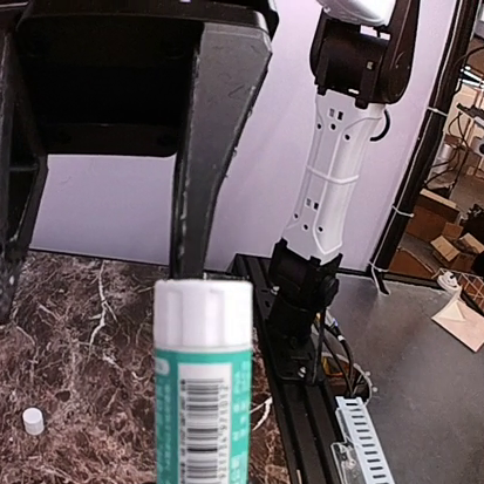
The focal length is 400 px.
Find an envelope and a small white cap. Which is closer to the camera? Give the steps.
Envelope: pixel (457, 319), depth ≈ 68.8 cm
Small white cap: pixel (199, 313), depth ≈ 6.9 cm
Compare the depths: 6.9 < 68.8
Closer to the camera: small white cap
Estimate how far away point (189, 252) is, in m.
0.09
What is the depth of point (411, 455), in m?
0.41
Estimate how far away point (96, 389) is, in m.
0.43
